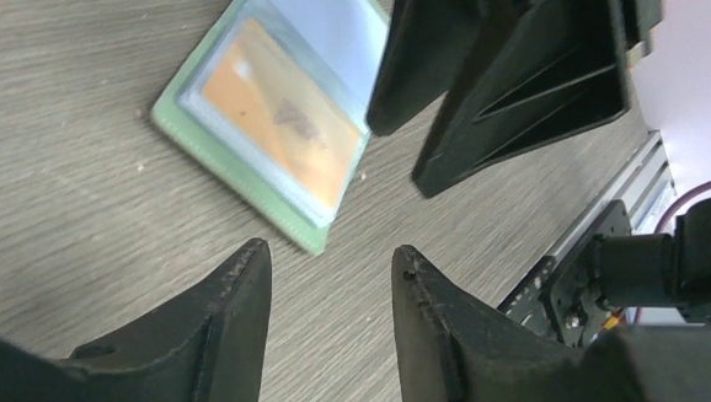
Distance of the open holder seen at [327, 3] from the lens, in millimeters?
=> Roughly 282 mm.
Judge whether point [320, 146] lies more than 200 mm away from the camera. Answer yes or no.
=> Yes.
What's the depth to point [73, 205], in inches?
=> Roughly 7.4 in.
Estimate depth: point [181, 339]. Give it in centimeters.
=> Roughly 8.0 cm.
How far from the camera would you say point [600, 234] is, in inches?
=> Roughly 19.0 in.
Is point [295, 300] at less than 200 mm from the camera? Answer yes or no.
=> No.
